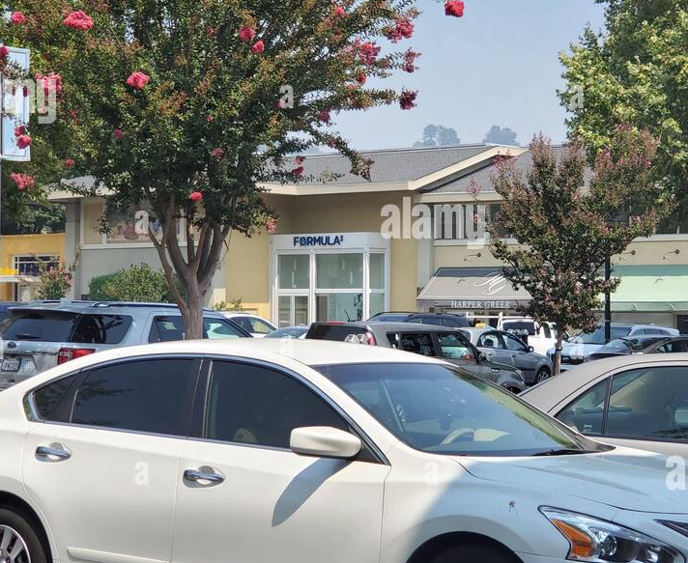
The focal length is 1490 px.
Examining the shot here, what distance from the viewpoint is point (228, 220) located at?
18974 mm

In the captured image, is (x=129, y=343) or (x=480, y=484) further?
(x=129, y=343)

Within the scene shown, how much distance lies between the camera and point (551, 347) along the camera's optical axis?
135 feet

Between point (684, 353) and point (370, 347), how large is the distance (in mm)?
2344

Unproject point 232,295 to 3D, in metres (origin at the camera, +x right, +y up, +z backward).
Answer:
(-4.56, -0.55, -61.58)

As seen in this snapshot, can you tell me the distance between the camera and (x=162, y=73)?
59.7ft

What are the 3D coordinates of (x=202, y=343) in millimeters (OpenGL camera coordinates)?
(-719, -315, -7657)

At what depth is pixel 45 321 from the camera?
17570 millimetres

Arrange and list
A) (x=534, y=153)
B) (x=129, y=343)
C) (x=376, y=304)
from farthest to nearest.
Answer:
1. (x=376, y=304)
2. (x=534, y=153)
3. (x=129, y=343)

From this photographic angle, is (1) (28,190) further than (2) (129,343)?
Yes

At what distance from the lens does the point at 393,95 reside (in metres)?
19.2

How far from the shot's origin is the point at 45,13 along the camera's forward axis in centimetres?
1877

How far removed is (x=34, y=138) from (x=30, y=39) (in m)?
13.3

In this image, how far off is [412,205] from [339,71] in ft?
127

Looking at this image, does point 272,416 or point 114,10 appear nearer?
point 272,416

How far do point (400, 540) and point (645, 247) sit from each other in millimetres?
46155

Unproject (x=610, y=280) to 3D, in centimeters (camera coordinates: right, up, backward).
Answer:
(440, 2, -2445)

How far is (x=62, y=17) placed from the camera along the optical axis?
61.5 ft

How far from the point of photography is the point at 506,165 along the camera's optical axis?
1010 inches

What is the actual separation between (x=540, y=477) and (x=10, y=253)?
6364 cm

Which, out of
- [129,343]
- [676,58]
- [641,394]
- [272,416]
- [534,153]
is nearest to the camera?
[272,416]

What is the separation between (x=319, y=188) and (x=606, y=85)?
2634cm

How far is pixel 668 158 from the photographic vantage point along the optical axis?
109 feet
